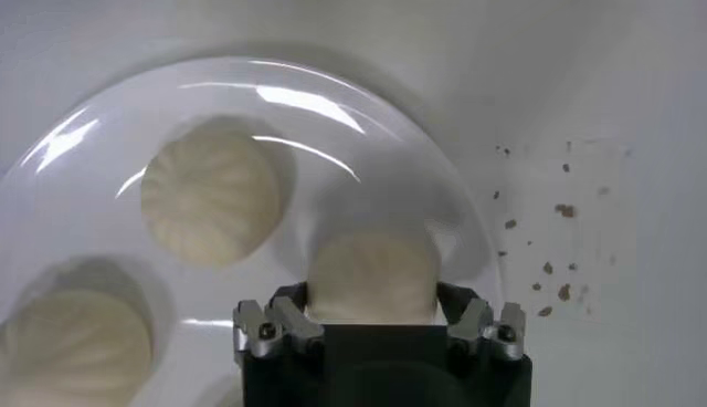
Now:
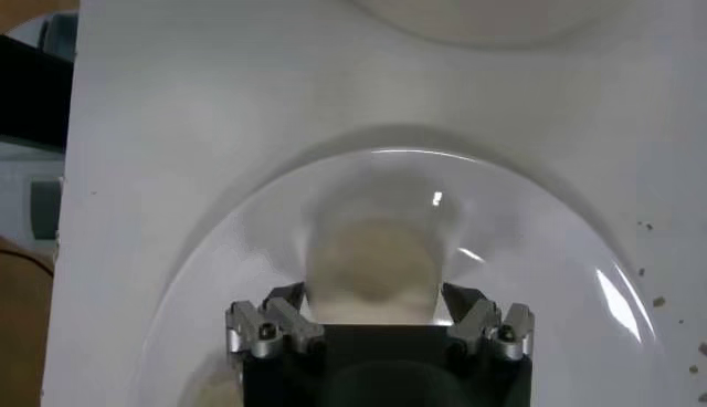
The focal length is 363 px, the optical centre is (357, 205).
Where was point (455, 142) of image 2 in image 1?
[317, 61]
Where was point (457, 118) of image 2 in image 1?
[320, 37]
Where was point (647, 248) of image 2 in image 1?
[502, 172]
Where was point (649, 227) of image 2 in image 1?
[507, 151]
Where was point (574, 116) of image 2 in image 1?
[439, 39]
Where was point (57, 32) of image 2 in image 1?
out of view
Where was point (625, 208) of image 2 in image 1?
[484, 132]
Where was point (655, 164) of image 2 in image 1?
[515, 90]
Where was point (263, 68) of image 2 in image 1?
out of view
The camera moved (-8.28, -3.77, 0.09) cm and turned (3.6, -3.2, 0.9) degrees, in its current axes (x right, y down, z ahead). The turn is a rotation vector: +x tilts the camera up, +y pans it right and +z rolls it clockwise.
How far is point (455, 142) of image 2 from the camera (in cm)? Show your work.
Match in image 1: (317, 61)
Lens distortion: small
With the camera's turn undone = (317, 61) rotated by (-3.6, 3.2, -0.9) degrees = (336, 88)
Shift in x = 336 − 455 = -119 px
Pixels from centre = 336 − 357 = -21 px
Depth = (focal length × move right − pixels from centre × move ahead) / shift = (363 × (-8.28) − (-21) × 0.09) / (-119) = (-3005.64 − (-1.89)) / (-119) = -3003.75 / (-119) = 25.2 cm
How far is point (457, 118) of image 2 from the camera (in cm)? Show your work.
Match in image 1: (320, 37)
Lens distortion: small
With the camera's turn undone = (320, 37) rotated by (-3.6, 3.2, -0.9) degrees = (339, 65)
Shift in x = 339 − 457 = -118 px
Pixels from centre = 339 − 357 = -18 px
Depth = (focal length × move right − pixels from centre × move ahead) / shift = (363 × (-8.28) − (-18) × 0.09) / (-118) = (-3005.64 − (-1.62)) / (-118) = -3004.02 / (-118) = 25.5 cm
